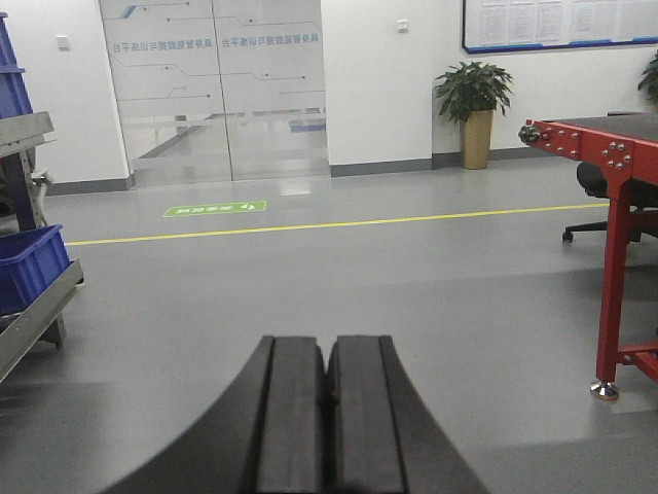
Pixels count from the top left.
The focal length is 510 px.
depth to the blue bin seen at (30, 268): 152 cm
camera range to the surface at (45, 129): 167 cm
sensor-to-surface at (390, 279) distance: 238 cm
